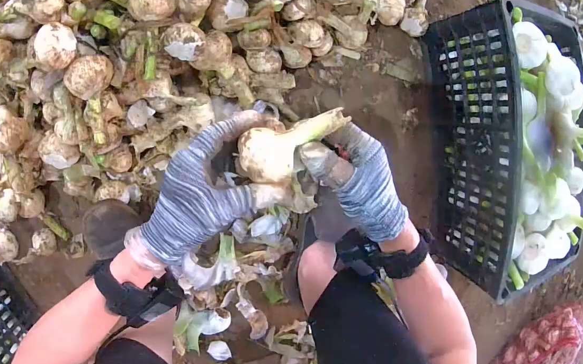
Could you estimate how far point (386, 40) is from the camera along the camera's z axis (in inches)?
20.46

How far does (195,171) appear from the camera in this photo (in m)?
0.260

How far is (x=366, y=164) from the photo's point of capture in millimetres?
281

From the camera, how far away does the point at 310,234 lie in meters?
0.509

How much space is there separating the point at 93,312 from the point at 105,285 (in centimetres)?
3.2

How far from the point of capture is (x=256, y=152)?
265 mm

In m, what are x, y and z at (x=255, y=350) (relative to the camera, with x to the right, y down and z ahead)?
(-0.055, 0.335, 0.585)

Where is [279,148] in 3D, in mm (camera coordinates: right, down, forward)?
(-10, -28, 272)

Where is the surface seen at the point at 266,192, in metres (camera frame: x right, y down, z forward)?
(-0.021, 0.008, 0.266)

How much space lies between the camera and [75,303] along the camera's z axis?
23.9 cm

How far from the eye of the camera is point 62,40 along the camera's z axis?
0.819 feet

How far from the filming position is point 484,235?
0.460 metres

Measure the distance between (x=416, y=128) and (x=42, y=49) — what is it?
22.83 inches

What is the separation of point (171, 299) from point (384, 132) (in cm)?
43.5

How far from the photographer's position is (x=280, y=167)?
0.894 feet
